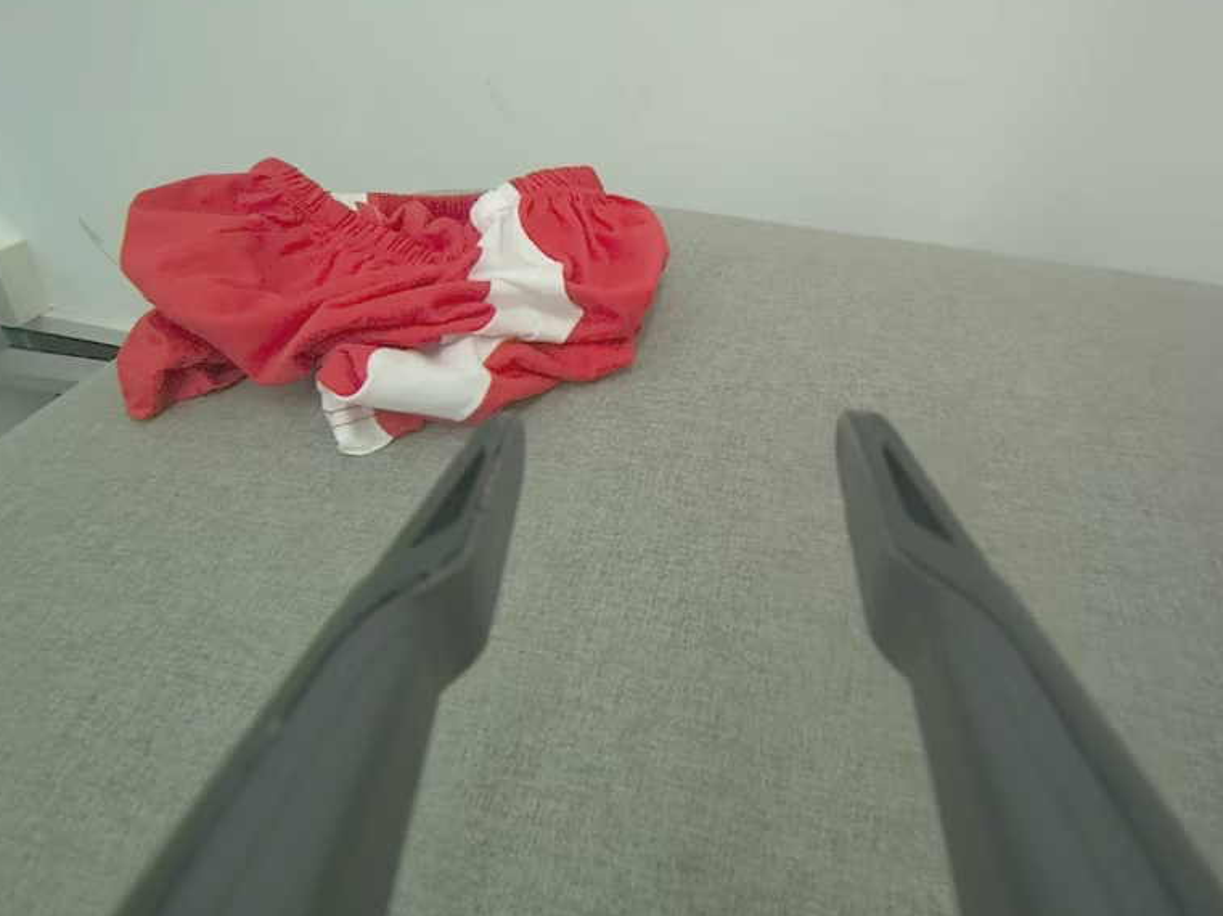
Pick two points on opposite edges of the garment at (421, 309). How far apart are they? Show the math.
Real size: about 19.0 cm
Endpoints: (151, 302), (643, 315)
Size in the image = sqrt((643 - 151)^2 + (315 - 302)^2) = 492 px
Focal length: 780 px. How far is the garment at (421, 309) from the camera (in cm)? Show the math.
Distance from the camera = focal length * real size / size in the image = 780 * 19.0 / 492 = 30.1 cm
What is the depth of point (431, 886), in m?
0.17
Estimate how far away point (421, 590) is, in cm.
7.7
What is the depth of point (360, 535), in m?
0.25
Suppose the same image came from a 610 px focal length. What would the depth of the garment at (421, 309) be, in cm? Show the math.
Distance from the camera = focal length * real size / size in the image = 610 * 19.0 / 492 = 23.6 cm
